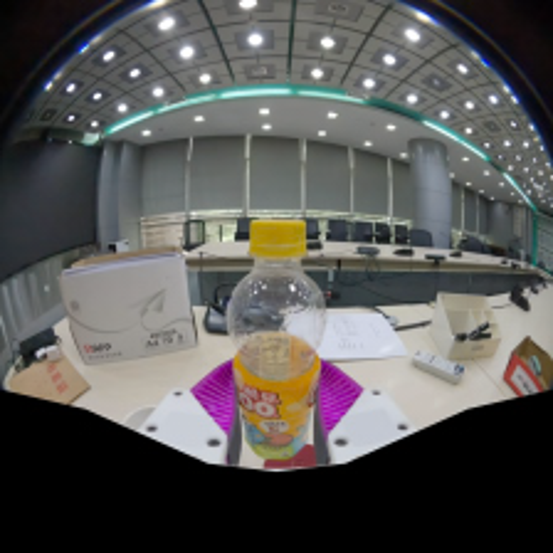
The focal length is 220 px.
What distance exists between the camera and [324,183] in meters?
5.025

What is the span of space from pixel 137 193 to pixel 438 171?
21.743 ft

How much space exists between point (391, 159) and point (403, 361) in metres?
6.737

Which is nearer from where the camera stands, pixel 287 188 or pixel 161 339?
pixel 161 339

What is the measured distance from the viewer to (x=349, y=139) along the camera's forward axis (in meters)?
4.254

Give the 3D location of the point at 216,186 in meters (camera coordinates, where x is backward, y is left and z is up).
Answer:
(-4.582, 1.412, 2.075)

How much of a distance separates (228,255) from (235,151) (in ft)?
12.864

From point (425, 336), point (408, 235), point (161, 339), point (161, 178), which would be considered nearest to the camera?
point (161, 339)

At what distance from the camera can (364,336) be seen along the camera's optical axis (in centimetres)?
49.6

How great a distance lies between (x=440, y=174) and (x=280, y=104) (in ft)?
11.113

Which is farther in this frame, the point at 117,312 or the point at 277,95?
the point at 277,95

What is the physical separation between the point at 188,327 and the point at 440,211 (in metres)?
4.705

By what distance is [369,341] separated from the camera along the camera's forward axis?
0.474 meters

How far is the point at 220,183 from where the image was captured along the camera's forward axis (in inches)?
180.58

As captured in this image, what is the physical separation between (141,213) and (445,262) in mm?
5799

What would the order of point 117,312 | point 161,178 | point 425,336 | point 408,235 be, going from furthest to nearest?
1. point 408,235
2. point 161,178
3. point 425,336
4. point 117,312

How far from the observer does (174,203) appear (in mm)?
4481

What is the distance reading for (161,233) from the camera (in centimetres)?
458.9

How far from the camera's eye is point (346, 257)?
5.403ft

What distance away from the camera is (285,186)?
4884 mm

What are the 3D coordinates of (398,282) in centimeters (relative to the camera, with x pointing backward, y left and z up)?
(-173.5, -110.4, -6.3)

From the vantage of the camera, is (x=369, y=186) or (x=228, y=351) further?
(x=369, y=186)

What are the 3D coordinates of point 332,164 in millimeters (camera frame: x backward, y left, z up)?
(-4904, -1421, 2870)
